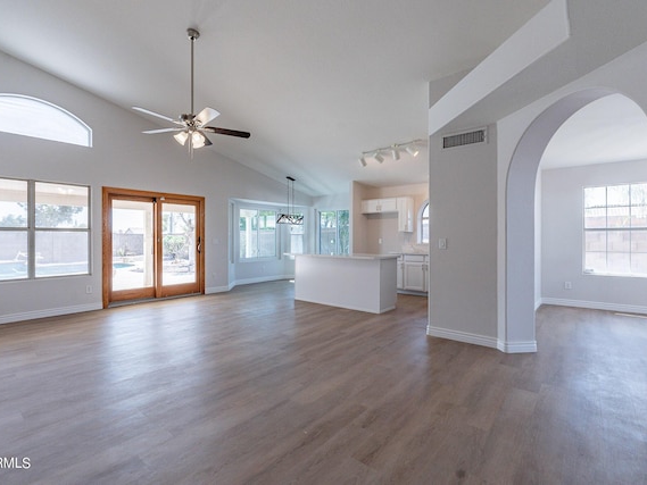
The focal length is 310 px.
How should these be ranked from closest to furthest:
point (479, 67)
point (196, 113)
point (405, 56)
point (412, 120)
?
point (479, 67) → point (405, 56) → point (412, 120) → point (196, 113)

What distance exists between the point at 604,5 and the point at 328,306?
4.96 metres

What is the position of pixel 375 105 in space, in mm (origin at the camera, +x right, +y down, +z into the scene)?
(755, -2007, 4609)

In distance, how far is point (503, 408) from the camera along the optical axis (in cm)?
235

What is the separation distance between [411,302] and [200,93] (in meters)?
5.29

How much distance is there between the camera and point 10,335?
3937 mm

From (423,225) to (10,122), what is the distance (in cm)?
789

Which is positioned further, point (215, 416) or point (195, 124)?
point (195, 124)

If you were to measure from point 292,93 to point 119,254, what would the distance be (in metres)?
4.48

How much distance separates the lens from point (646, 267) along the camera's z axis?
18.0 ft

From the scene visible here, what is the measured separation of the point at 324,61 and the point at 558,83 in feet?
7.86

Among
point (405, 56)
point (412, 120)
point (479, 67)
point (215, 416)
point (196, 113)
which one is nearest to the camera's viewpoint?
point (215, 416)

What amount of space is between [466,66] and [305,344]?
3.64 m

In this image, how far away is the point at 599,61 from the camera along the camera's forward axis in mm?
2333

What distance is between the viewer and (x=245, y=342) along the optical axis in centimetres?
374

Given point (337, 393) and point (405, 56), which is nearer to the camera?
point (337, 393)

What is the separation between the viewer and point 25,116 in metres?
4.72

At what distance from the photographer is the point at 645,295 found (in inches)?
211

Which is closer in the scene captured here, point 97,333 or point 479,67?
point 479,67

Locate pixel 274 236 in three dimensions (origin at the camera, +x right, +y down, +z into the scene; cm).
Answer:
(-152, -17, 959)

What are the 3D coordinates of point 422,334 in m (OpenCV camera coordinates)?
(1.27, 1.19, 4.10)

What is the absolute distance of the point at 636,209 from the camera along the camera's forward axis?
5548 millimetres

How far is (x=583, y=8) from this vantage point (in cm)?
184
